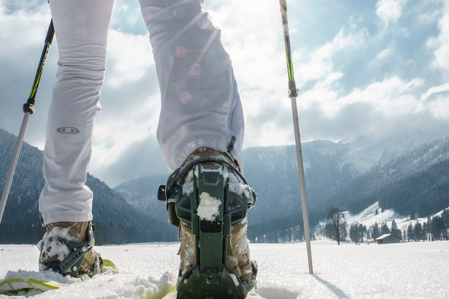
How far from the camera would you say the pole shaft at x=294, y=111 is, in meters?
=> The pole shaft at x=294, y=111 sits about 1.399 meters away.
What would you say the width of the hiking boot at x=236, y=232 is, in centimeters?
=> I'd estimate 11.2 centimeters.
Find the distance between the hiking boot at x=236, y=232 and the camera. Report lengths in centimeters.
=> Its depth is about 70.9 centimeters.
